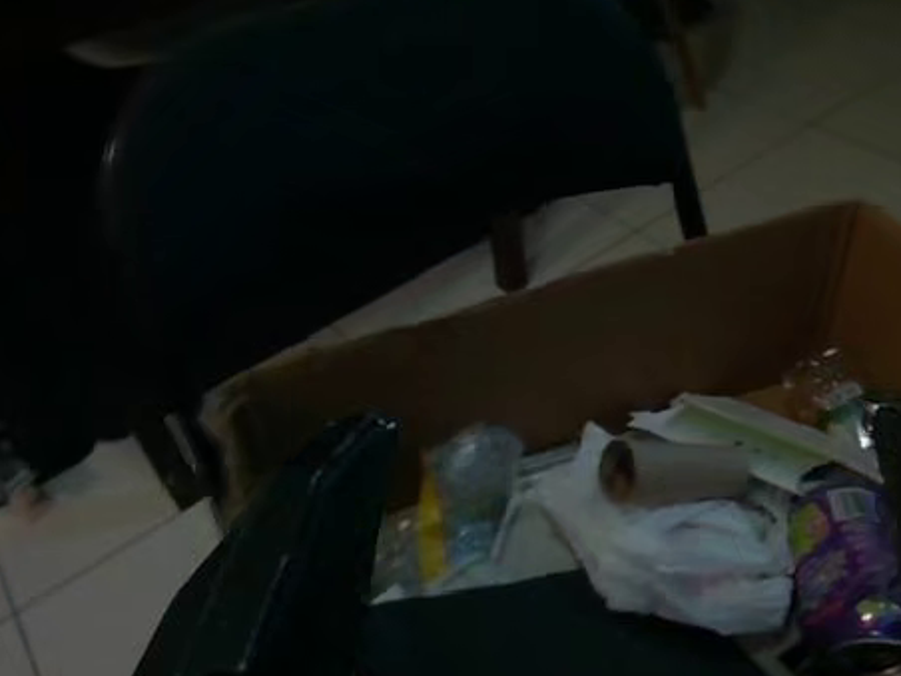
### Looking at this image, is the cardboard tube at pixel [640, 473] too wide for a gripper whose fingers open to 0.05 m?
No.

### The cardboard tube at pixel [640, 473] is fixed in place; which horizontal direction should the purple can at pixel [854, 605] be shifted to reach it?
Left.

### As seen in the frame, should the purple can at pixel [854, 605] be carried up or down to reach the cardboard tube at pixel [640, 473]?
Up.

